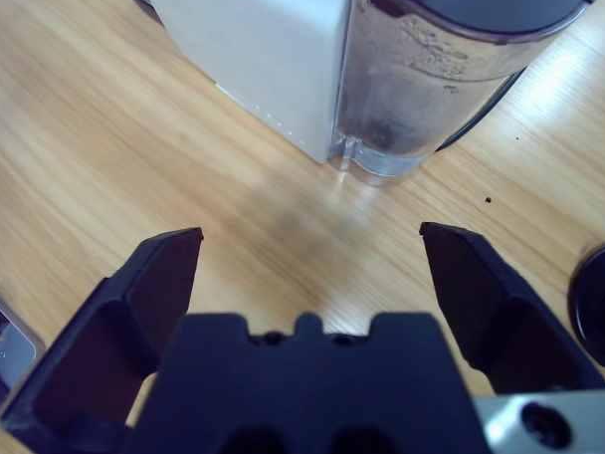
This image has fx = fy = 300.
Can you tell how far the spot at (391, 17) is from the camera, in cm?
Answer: roughly 10.6 cm
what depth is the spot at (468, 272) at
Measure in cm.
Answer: roughly 8.9 cm
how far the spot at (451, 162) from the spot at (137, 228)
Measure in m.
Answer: roughly 0.280 m
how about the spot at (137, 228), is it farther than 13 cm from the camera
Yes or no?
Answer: yes
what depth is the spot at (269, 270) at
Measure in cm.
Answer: roughly 25.0 cm
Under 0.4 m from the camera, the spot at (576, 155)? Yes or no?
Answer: yes
